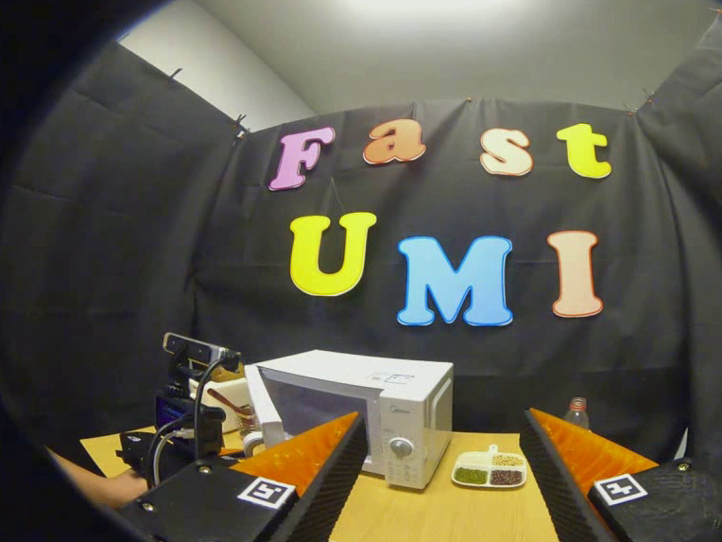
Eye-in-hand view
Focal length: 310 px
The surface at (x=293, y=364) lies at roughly 65.2 cm from the camera.
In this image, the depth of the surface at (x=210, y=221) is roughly 128.2 cm.
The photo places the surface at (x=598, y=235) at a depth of 70.0 cm.
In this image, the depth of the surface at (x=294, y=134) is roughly 124.4 cm.
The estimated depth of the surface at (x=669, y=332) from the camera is 50.4 cm.
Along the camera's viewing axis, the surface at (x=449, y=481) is 44.7 cm out.
